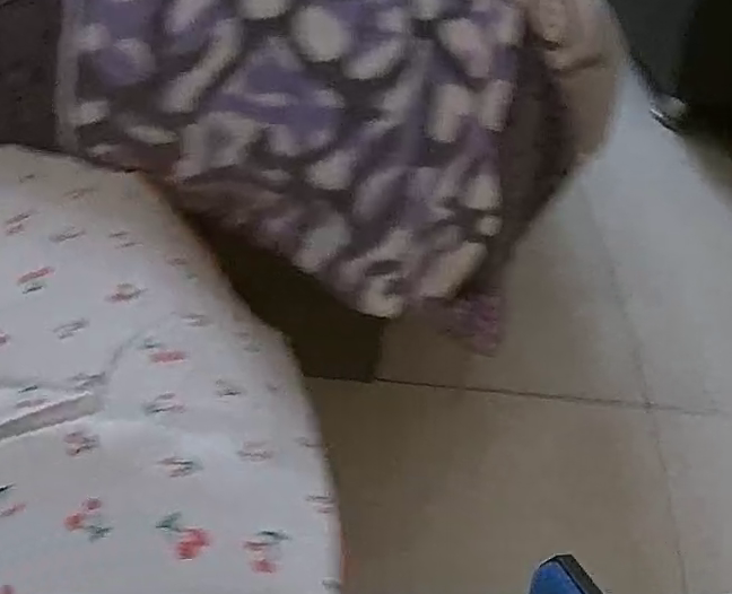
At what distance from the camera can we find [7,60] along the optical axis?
1.196 feet

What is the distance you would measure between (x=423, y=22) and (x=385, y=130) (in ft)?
0.233

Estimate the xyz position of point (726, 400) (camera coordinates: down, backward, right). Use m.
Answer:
(0.095, -0.653, 0.380)

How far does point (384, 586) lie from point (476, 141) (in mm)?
313

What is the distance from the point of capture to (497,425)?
1.947 feet

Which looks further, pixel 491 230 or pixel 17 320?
pixel 491 230

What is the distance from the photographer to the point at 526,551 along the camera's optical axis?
0.511 m

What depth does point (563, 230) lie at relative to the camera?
0.807m

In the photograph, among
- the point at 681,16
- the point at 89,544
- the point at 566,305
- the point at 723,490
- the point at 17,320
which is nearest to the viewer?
the point at 89,544

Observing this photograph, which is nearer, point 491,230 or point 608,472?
point 491,230

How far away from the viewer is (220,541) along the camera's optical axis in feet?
0.715

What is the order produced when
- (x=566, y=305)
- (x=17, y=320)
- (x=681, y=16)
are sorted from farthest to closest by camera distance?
(x=681, y=16) → (x=566, y=305) → (x=17, y=320)

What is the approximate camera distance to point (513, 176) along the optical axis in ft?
1.436

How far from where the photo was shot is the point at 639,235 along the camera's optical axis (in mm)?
827

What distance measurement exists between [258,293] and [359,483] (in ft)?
0.557

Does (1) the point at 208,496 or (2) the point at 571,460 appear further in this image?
(2) the point at 571,460

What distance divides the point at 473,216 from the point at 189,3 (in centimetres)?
20.4

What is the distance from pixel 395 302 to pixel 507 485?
0.235m

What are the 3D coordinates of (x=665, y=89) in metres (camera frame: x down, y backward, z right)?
(-0.340, -1.024, 0.492)

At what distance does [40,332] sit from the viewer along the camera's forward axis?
0.270 meters

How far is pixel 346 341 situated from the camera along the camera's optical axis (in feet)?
1.893

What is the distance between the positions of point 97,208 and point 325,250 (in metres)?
0.133

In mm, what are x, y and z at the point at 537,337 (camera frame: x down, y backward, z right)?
(37, -677, 170)
